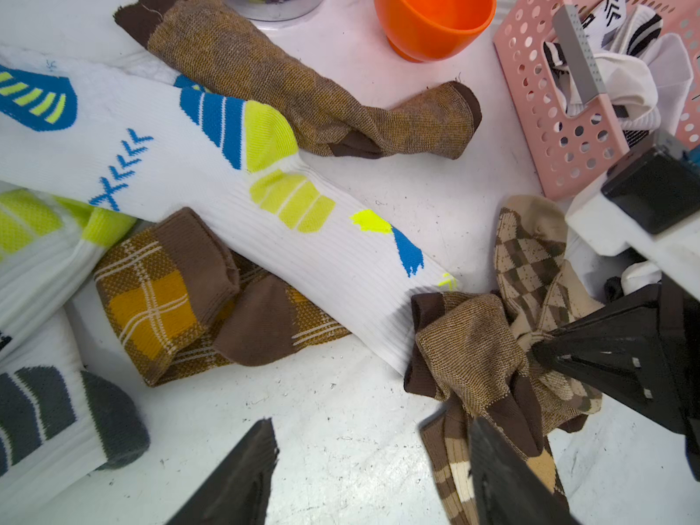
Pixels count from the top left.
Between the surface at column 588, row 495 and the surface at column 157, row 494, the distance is 13.1 in.
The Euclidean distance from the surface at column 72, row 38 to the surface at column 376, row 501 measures 13.9 in.
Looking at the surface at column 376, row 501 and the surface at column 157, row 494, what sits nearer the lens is the surface at column 157, row 494.
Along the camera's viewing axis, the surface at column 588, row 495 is 9.5 in out.
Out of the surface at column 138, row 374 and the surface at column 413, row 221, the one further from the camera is the surface at column 413, row 221.
